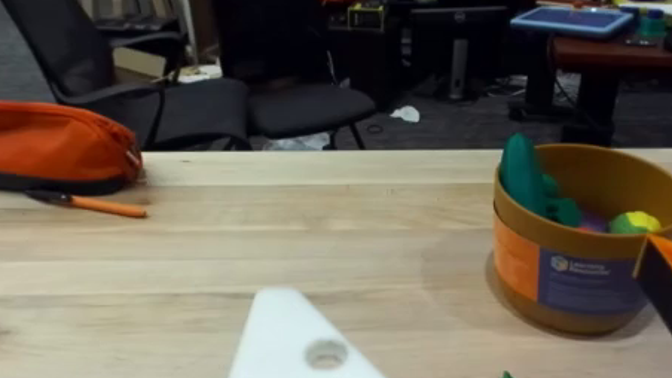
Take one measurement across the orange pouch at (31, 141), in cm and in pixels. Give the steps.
Physical span ≈ 9.8 cm
Edges: (28, 194), (34, 103)
Span in the image = √((34 - 28)² + (194 - 103)²) = 91 px
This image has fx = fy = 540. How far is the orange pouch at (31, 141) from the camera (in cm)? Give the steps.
Distance from the camera = focal length · physical span / span in the image = 540 · 9.8 / 91 = 58.2 cm
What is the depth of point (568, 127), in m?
1.637
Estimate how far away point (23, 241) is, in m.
0.513
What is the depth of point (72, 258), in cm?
48.9
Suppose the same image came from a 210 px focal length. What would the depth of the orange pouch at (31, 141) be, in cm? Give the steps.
Distance from the camera = focal length · physical span / span in the image = 210 · 9.8 / 91 = 22.6 cm
